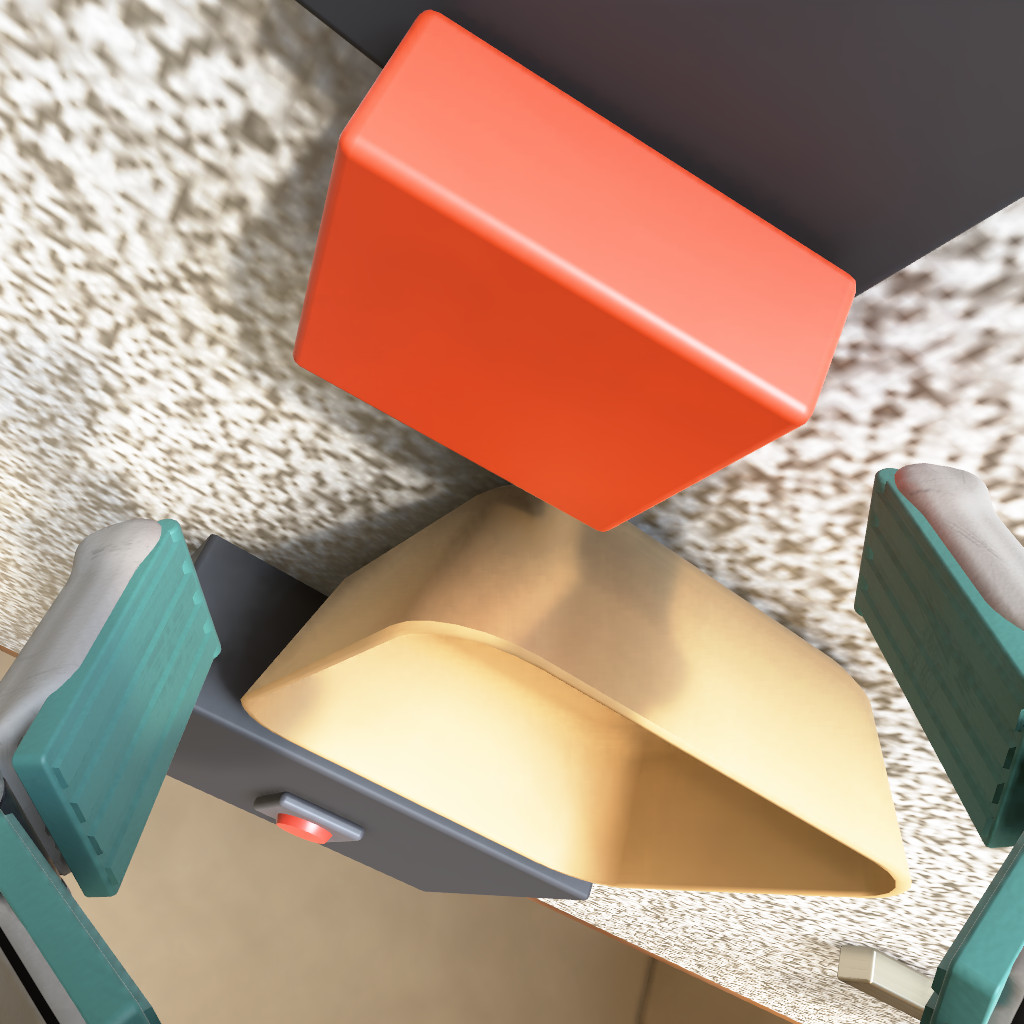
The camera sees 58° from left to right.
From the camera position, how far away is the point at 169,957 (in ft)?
8.795

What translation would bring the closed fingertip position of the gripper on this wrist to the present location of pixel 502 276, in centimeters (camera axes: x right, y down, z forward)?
(-0.3, -3.3, -3.3)

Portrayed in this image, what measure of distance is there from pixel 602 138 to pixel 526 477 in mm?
59

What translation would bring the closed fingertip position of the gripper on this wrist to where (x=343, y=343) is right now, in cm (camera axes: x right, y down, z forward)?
(-2.7, -3.1, -0.1)

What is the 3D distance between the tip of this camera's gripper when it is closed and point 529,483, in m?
0.019

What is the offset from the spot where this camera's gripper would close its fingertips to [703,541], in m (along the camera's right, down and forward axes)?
(0.038, -0.001, 0.058)

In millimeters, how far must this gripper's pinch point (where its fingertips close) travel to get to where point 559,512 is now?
46

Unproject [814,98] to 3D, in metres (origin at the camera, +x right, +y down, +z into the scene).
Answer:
(0.033, -0.045, 0.101)

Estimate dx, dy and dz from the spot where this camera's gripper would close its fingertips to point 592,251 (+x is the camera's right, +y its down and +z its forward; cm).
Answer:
(0.6, -3.5, -3.6)

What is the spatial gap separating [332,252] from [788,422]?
5.8 cm

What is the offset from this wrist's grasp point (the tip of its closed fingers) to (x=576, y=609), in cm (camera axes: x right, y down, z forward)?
(0.9, 1.1, 3.2)

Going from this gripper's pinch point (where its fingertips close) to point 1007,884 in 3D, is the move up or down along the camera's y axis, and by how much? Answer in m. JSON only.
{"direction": "down", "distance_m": 0.023}

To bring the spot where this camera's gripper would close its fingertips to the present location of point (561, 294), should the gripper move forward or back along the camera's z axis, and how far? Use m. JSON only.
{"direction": "back", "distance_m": 0.034}

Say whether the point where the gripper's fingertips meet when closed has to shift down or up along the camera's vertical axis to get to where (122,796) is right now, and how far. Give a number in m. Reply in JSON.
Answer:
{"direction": "down", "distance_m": 0.026}

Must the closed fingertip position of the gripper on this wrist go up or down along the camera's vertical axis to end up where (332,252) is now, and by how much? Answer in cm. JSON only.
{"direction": "up", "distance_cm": 3.9}

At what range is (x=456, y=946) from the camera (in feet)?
10.274

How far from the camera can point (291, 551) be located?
26.5 cm

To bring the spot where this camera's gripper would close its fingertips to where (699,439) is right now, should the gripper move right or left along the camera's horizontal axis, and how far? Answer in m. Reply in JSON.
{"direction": "right", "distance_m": 0.021}

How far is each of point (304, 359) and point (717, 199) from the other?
0.069 m

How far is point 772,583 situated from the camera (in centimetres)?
19.9
